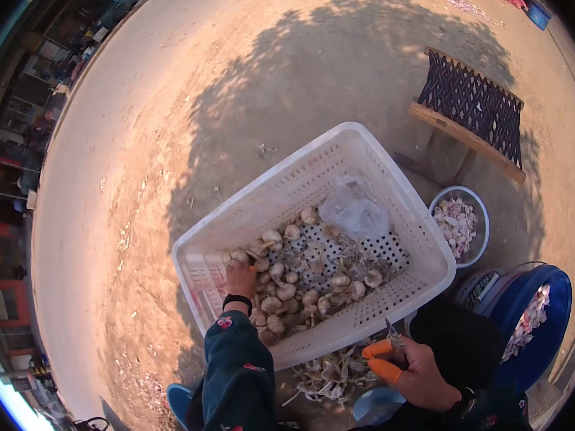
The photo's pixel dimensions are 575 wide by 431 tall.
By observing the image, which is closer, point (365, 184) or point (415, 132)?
point (365, 184)

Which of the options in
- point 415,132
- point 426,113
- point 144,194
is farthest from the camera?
point 144,194

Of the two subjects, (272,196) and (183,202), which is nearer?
(272,196)

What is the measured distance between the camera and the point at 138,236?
1.103 m

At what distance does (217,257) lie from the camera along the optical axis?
652 millimetres

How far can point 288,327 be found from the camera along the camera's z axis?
1.908 ft

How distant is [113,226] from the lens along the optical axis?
4.044ft

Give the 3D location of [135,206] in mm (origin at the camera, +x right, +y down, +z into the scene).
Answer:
(-961, -56, 1158)

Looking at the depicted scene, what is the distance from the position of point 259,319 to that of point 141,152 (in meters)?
1.304

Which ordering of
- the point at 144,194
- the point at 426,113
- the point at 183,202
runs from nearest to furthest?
the point at 426,113 < the point at 183,202 < the point at 144,194

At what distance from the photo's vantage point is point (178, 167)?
100.2 cm

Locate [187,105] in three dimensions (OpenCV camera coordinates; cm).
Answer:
(-59.2, -65.3, 109.6)

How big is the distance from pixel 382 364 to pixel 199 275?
478mm

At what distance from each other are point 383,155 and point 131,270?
1.451 m

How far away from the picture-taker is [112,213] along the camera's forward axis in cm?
125.6

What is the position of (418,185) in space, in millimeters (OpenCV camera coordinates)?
(425, -98, 624)

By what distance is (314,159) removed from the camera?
448mm

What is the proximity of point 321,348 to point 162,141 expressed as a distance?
1317 millimetres

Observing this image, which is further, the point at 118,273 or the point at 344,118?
the point at 118,273

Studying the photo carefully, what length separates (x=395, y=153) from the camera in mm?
629

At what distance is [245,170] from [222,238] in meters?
0.349

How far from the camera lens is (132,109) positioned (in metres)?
1.338

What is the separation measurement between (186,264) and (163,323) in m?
0.727
